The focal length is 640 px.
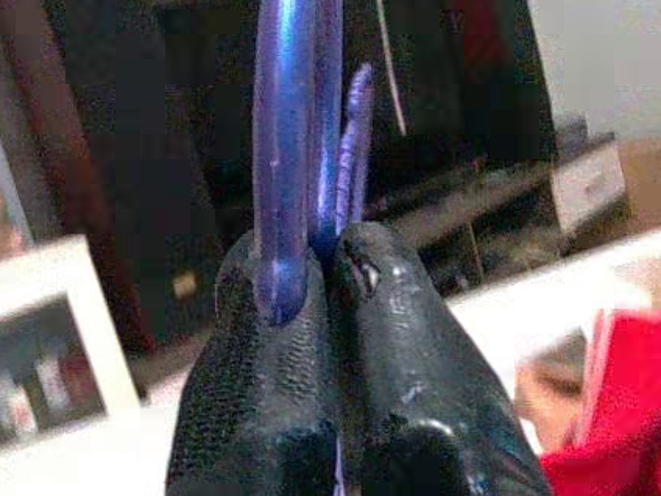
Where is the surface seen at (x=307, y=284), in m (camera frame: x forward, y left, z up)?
(0.075, 0.003, -0.004)

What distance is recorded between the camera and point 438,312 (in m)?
0.08

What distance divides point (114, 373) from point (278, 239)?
3.798 feet

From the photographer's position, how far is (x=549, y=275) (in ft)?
2.83

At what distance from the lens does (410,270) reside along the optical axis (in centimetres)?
8.2

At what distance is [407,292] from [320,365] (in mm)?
16

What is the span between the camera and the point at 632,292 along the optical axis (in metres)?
0.66

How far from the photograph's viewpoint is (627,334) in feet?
0.84

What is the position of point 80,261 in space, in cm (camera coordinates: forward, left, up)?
(109.9, 44.5, -2.4)

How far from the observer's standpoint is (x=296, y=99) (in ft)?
0.22

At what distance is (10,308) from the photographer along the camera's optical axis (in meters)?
1.02

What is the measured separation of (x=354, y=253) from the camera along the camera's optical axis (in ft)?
0.27

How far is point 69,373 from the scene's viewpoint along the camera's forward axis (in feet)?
3.68

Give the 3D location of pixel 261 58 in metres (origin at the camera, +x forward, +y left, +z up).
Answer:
(0.068, 0.008, 0.021)
